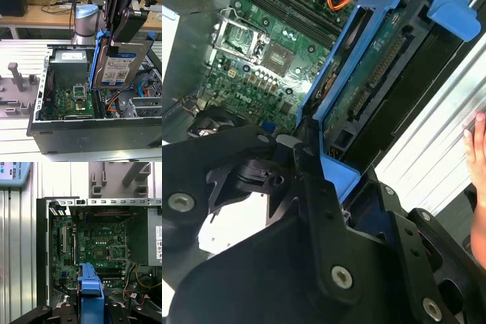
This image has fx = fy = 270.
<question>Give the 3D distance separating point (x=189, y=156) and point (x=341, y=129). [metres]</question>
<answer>0.067 meters</answer>
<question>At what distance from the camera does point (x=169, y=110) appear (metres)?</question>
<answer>0.347 meters</answer>
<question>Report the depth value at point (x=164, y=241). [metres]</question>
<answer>0.061 meters</answer>
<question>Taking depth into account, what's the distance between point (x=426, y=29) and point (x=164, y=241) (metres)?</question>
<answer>0.111 meters</answer>
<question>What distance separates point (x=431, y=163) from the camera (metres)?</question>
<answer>0.535 meters</answer>
